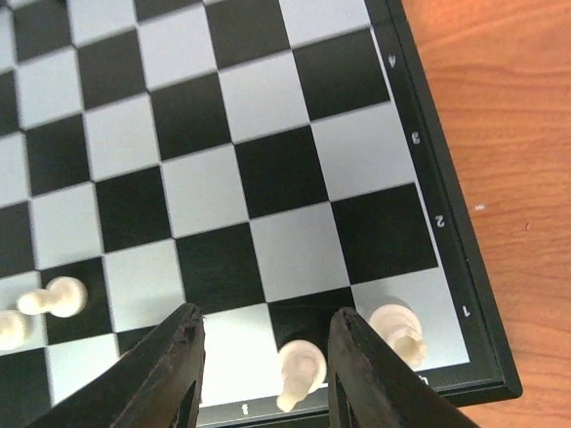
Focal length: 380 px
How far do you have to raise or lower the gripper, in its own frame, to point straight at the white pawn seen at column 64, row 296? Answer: Down by 3.2 centimeters.
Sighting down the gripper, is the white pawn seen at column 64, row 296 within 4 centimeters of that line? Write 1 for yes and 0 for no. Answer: 0
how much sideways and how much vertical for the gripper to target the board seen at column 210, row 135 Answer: Left by 2.5 centimeters; up by 2.2 centimeters.
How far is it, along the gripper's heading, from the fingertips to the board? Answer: 7.9 centimeters.
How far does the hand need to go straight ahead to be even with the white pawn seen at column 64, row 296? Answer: 4.2 centimeters.
